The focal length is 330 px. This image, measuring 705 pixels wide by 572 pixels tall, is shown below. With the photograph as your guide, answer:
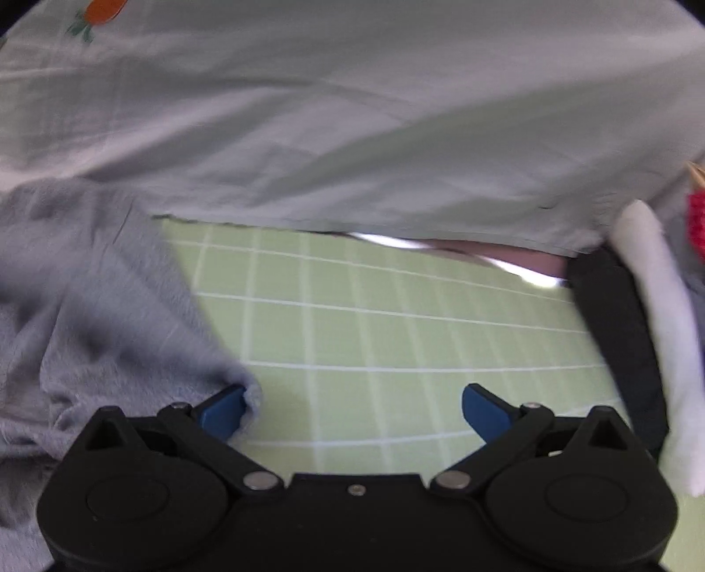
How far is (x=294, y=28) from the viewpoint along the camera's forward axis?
15.8 centimetres

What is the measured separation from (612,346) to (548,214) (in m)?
0.169

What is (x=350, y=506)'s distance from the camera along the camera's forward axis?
0.050 metres

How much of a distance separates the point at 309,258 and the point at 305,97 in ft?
0.401

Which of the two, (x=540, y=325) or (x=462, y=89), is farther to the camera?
(x=540, y=325)

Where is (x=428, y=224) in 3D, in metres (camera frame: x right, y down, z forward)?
(0.060, -0.074, 0.288)

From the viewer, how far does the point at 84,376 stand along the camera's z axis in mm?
120

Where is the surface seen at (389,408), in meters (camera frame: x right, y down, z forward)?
(0.015, 0.057, 0.177)

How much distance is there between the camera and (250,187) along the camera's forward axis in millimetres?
238

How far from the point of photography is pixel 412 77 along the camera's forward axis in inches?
7.65

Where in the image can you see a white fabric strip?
(666, 335)

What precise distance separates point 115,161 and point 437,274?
287 millimetres

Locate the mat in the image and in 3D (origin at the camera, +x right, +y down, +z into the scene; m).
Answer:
[375,330], at (0.008, 0.015, 0.211)

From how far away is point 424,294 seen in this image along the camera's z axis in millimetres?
249

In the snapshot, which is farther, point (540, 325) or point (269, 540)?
point (540, 325)

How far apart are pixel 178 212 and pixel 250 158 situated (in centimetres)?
7.2

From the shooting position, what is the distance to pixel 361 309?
0.720ft

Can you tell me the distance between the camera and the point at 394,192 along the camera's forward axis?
0.263 meters

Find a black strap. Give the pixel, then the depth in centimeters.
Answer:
(617,335), 30.7 centimeters

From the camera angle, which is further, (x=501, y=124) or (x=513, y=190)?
(x=513, y=190)
